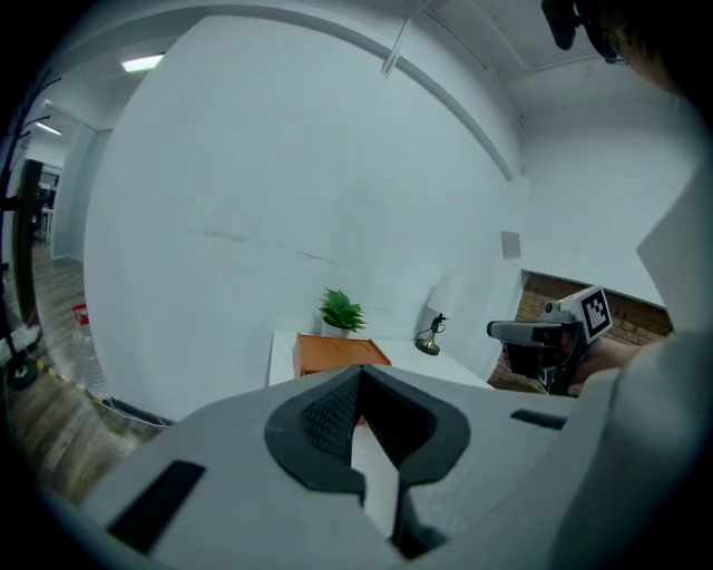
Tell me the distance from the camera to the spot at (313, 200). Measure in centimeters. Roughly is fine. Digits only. 53
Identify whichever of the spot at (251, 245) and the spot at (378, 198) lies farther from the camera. spot at (378, 198)
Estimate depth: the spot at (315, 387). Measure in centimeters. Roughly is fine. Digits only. 7
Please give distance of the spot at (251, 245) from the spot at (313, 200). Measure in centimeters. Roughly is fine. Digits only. 26
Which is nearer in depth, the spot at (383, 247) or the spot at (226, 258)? spot at (226, 258)
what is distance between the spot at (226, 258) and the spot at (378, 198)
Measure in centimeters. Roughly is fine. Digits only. 59
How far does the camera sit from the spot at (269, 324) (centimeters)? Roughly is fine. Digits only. 56
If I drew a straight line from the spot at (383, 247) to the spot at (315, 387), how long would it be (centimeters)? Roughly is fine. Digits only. 65
